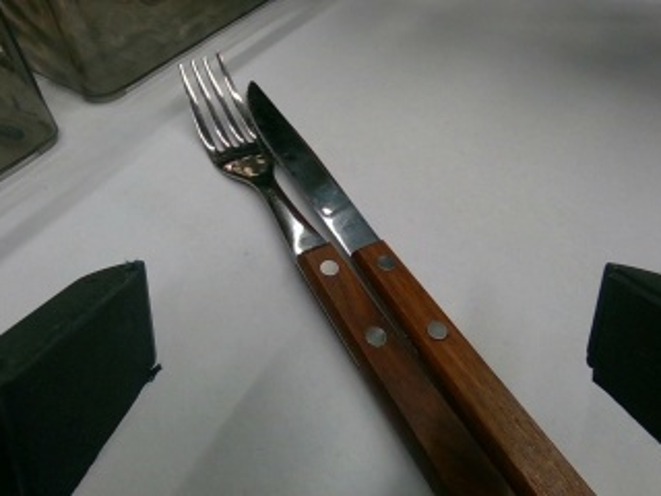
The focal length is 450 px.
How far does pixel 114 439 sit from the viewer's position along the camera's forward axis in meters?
0.115

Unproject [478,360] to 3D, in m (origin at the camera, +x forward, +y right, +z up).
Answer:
(0.124, 0.041, -0.031)

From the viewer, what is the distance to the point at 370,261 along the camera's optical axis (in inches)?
5.67

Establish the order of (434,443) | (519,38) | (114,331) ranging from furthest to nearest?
1. (519,38)
2. (434,443)
3. (114,331)

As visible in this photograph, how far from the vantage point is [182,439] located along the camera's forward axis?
0.382 ft

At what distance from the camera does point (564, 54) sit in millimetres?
265

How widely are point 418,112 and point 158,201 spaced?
12.6cm

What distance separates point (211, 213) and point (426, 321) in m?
0.086

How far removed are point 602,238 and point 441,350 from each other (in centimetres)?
9.3

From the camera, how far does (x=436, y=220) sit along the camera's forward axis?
0.562 ft

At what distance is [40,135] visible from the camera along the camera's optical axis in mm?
174

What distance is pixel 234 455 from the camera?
11.5 cm

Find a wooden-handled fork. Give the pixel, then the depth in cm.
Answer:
[248,172], 17.4 cm

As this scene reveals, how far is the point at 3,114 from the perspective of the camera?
15.8 centimetres

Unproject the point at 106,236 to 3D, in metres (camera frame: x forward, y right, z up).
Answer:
(0.155, -0.078, 0.004)

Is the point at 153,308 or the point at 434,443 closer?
the point at 434,443

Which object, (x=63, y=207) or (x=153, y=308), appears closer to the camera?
(x=153, y=308)

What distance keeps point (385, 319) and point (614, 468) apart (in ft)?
0.237
